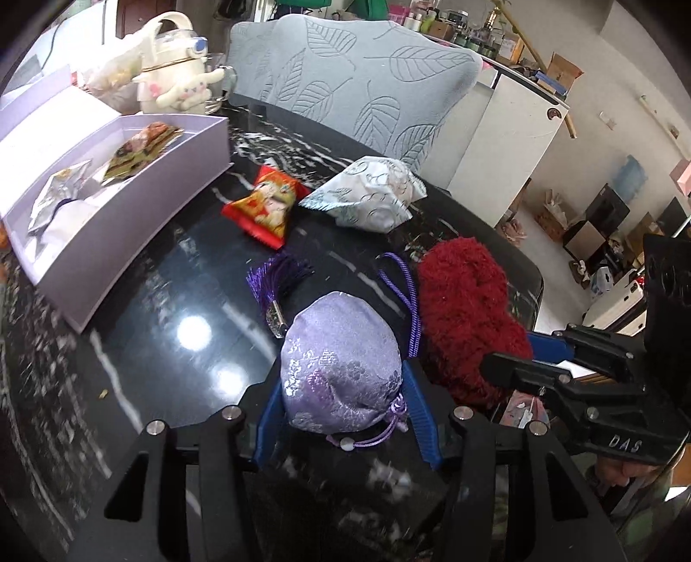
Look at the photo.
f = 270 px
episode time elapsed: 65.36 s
(1) What's the camera's distance to the lilac pouch at [340, 367]?
Solution: Roughly 0.096 m
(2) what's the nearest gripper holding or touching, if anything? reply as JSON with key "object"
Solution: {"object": "lilac drawstring pouch"}
(3) Guess how far the spot at [277, 96] is from the lens.
Solution: Roughly 0.437 m
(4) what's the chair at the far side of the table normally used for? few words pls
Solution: Sitting on
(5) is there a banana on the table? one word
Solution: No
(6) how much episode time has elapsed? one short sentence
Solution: 65.36 s of episode time has elapsed.
